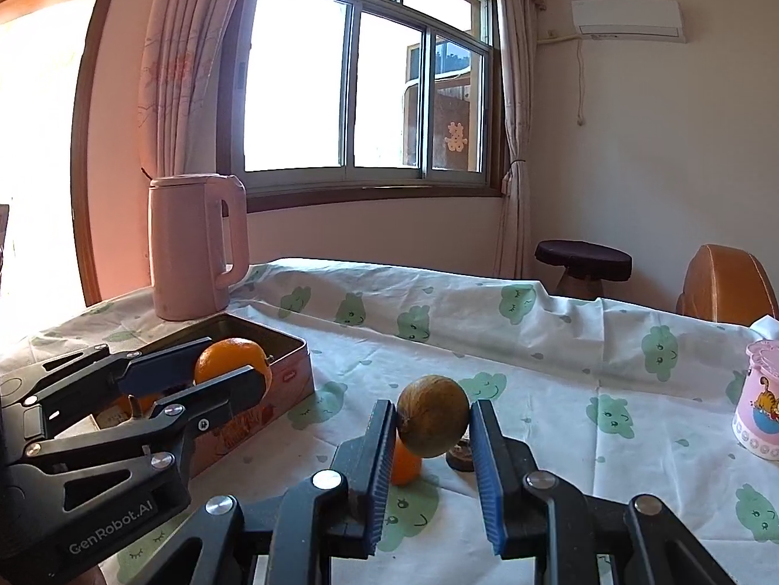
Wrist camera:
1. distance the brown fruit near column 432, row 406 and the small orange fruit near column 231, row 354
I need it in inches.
4
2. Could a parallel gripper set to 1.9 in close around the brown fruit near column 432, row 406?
Yes.
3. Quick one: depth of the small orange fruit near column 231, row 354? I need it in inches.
6
